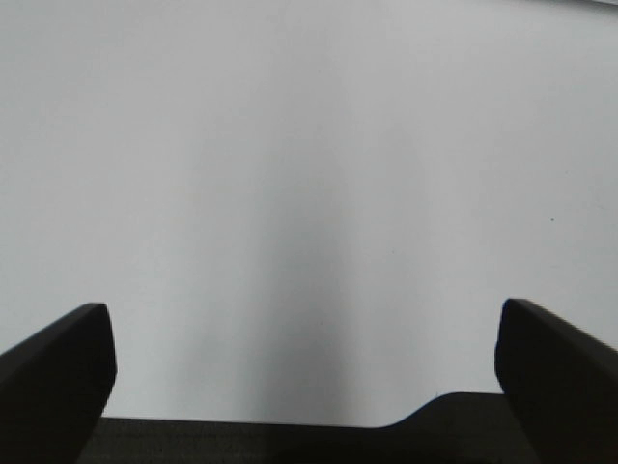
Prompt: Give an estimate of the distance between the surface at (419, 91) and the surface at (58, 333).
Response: 31.4 cm

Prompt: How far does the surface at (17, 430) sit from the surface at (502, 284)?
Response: 31.3 cm

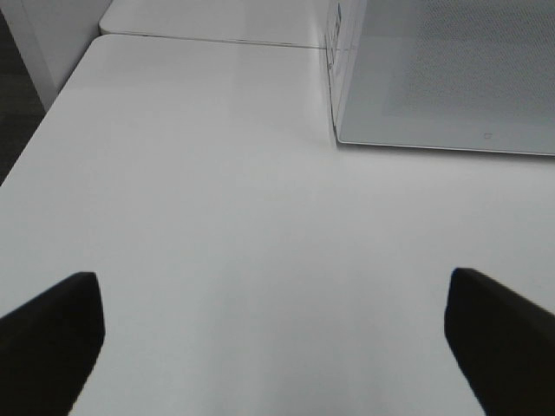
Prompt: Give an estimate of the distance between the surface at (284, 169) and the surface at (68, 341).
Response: 40.6 cm

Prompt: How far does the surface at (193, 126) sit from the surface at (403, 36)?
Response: 27.1 cm

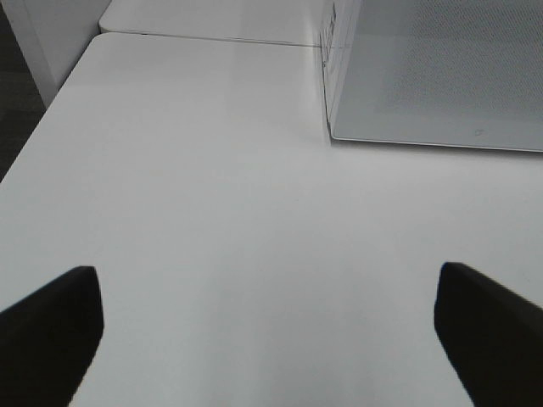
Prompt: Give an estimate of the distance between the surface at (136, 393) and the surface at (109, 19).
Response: 61.5 cm

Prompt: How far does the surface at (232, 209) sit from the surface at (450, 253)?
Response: 23.5 cm

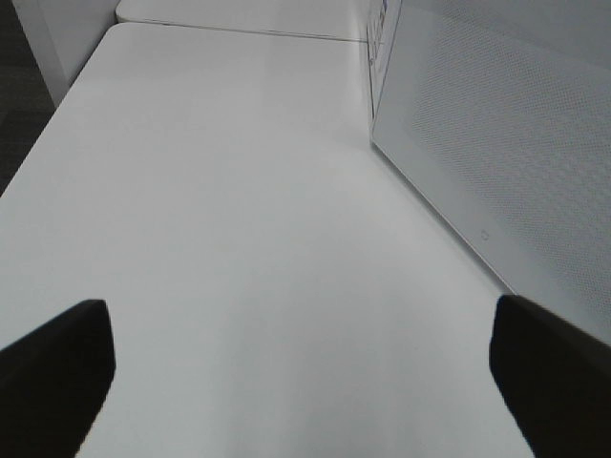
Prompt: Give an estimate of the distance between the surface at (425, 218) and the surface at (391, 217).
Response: 3.3 cm

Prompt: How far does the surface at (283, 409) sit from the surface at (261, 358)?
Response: 4.1 cm

